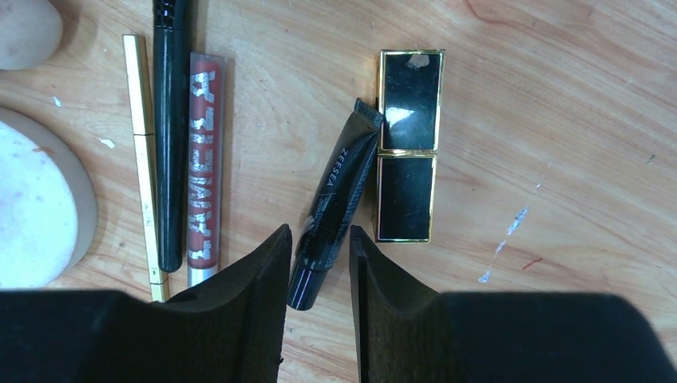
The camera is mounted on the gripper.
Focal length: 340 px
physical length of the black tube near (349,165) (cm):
9.4
